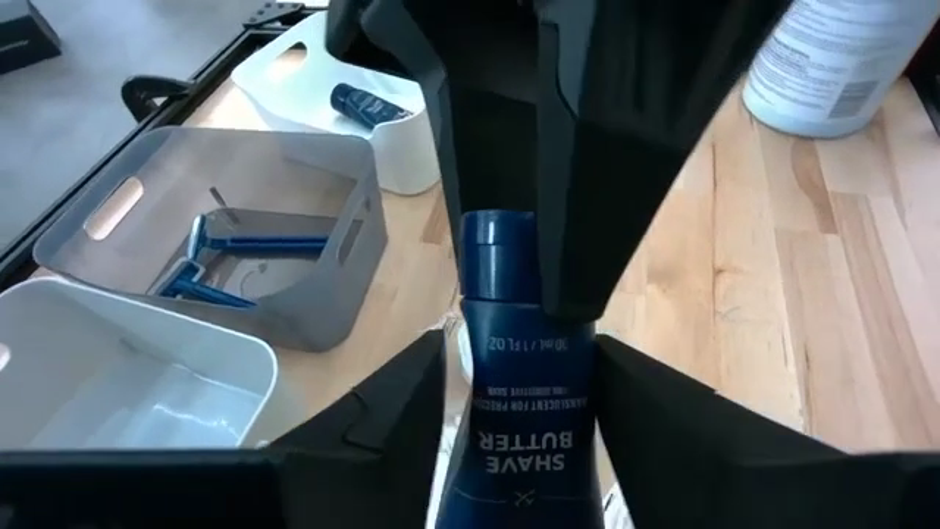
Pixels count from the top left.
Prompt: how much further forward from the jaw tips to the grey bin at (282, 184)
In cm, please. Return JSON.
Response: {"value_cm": 31.2}

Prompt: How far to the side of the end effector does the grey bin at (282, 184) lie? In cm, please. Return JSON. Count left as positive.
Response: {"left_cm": 17.6}

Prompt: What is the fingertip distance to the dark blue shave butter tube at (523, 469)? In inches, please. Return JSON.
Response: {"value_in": 1.1}

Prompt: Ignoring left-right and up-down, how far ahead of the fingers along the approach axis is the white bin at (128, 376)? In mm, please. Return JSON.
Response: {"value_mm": 181}

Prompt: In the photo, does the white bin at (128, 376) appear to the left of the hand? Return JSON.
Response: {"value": true}

